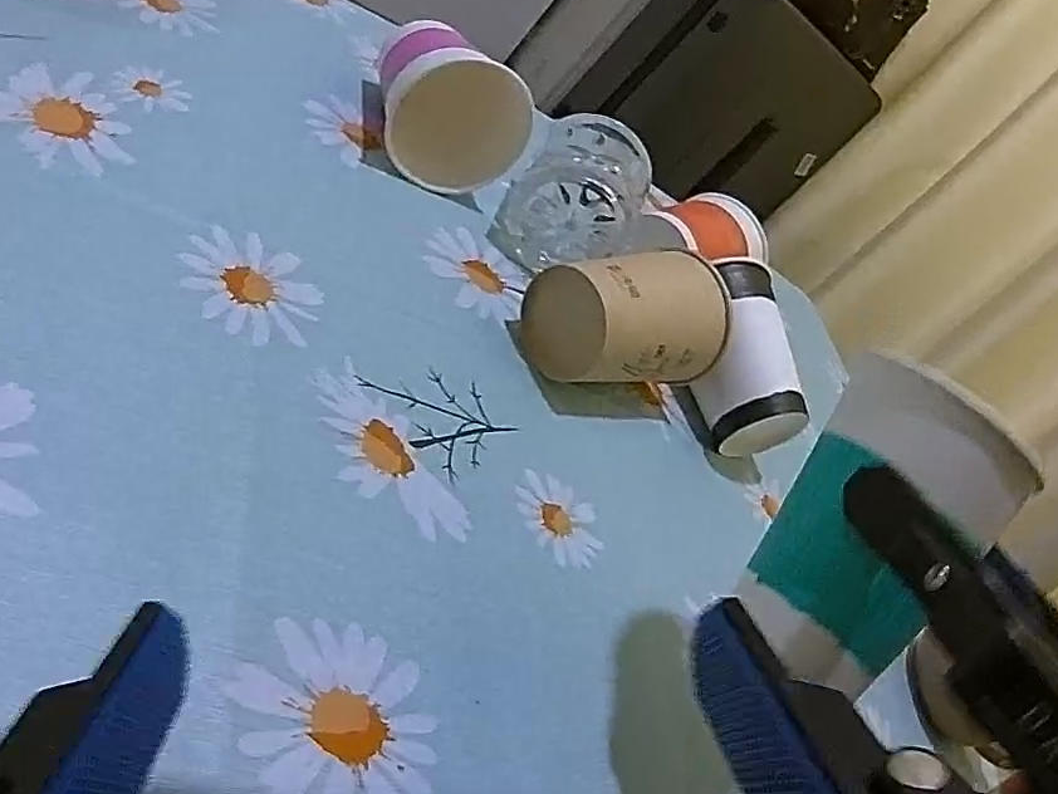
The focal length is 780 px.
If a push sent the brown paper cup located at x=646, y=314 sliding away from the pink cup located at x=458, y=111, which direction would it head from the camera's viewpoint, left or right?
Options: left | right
right
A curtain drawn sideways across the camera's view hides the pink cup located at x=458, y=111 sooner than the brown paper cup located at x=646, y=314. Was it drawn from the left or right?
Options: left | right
left
